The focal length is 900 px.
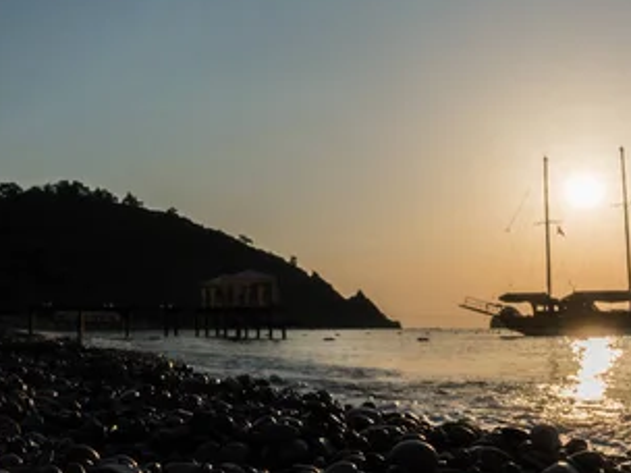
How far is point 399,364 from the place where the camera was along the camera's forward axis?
115ft

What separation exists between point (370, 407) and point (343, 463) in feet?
19.1

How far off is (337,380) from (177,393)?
37.1ft

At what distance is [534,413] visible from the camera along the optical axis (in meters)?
15.7

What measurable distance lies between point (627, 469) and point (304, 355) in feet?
113

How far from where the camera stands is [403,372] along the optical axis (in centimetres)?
2847

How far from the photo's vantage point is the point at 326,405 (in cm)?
1068

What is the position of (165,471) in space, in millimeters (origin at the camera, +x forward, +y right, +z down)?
(6343, -1050, 1634)

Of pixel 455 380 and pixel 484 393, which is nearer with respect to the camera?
pixel 484 393

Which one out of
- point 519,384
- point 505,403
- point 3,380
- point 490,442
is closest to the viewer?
point 490,442

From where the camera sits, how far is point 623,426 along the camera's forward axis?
559 inches

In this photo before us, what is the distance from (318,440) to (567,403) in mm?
11841

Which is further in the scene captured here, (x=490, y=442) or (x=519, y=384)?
(x=519, y=384)

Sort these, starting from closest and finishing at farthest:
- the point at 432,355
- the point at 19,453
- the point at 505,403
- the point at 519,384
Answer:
the point at 19,453 → the point at 505,403 → the point at 519,384 → the point at 432,355

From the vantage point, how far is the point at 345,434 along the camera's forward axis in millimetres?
8338

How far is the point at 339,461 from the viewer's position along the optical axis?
6.89 m

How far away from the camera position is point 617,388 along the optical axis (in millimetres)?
24056

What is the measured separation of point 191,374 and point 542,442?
10.9 meters

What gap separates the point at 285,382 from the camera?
20701mm

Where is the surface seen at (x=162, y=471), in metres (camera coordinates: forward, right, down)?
(6.34, -1.06, 1.63)

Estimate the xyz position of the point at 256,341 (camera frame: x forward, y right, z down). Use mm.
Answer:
(70938, -4660, 8141)

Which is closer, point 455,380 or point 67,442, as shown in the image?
point 67,442

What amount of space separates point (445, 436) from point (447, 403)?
806 cm
